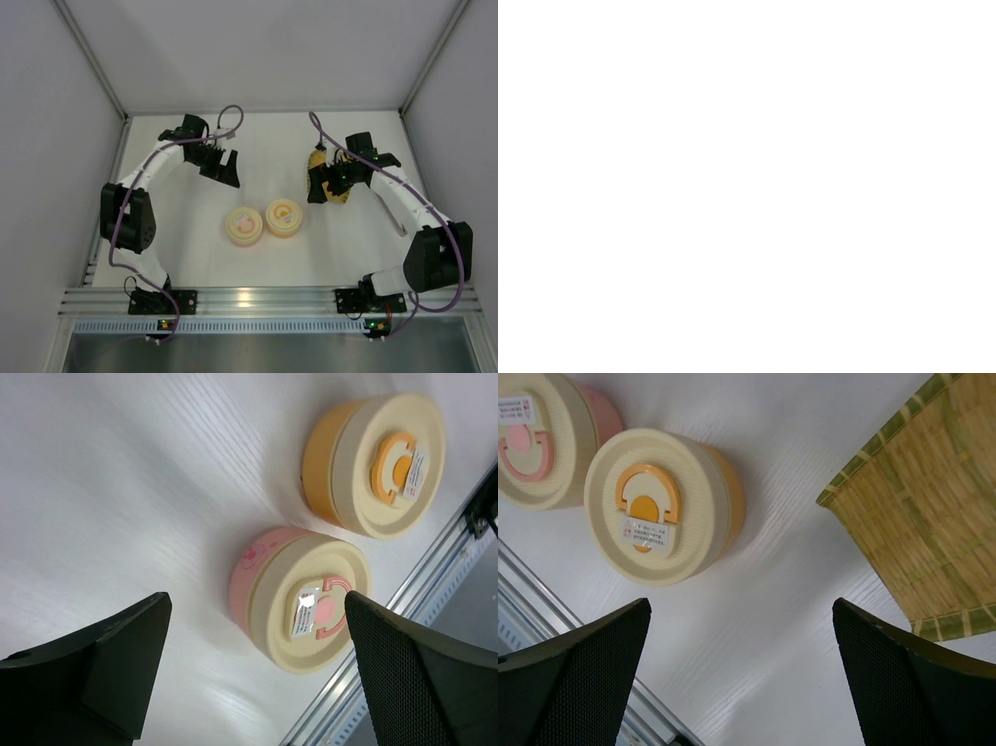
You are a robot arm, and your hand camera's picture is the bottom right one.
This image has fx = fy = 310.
From the viewpoint of this photo, the woven bamboo tray @ (918, 512) is 20.3 cm away.
Relative to the end effector, the woven bamboo tray @ (918, 512) falls on the right.
